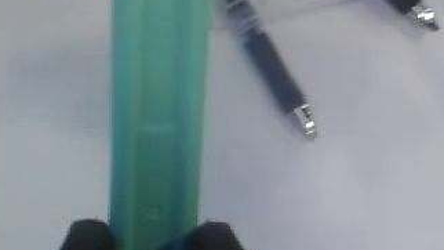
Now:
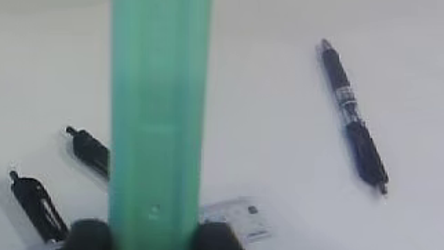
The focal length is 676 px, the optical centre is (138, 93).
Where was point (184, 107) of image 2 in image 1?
moved
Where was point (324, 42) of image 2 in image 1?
out of view
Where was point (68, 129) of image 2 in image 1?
out of view
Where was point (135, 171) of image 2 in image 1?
moved
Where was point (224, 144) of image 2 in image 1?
out of view
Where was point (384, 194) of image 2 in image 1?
out of view
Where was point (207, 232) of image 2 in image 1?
on the gripper
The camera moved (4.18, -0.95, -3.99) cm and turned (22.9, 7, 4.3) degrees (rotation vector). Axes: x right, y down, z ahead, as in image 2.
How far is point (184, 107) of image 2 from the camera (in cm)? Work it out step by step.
In image 1: it moved, so can't triangulate
Depth by eye: about 10.3 cm
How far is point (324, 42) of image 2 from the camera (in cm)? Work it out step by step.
In image 1: out of view, so can't triangulate
Depth by eye: about 52.4 cm
